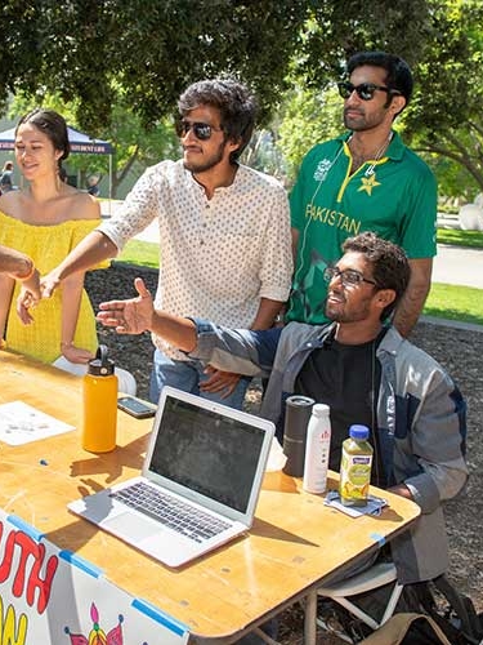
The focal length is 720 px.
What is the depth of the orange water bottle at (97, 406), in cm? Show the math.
Edge pixels: (101, 345), (98, 454)
Actual span ≈ 34.8 cm
Span in pixels = √((101 - 98)² + (454 - 345)²) = 109 px
Depth = focal length × actual span / span in pixels = 720 × 34.8 / 109 = 229.9 cm
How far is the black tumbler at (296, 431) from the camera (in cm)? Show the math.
Edge pixels: (301, 395), (288, 475)
Actual span ≈ 24.1 cm
Span in pixels = √((301 - 288)² + (475 - 395)²) = 81 px
Depth = focal length × actual span / span in pixels = 720 × 24.1 / 81 = 214.2 cm
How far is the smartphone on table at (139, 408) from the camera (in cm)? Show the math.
Edge pixels: (117, 400), (155, 415)
Actual span ≈ 15.6 cm
Span in pixels = √((155 - 117)² + (415 - 400)²) = 41 px
Depth = focal length × actual span / span in pixels = 720 × 15.6 / 41 = 274.0 cm
